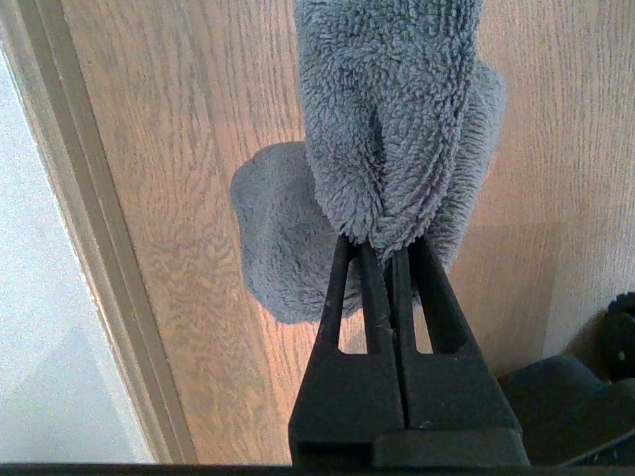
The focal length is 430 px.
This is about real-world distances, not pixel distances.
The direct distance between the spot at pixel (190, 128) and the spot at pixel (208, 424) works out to 419 mm.
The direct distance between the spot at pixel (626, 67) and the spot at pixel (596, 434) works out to 343 mm.
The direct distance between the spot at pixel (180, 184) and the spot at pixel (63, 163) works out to 109 mm.
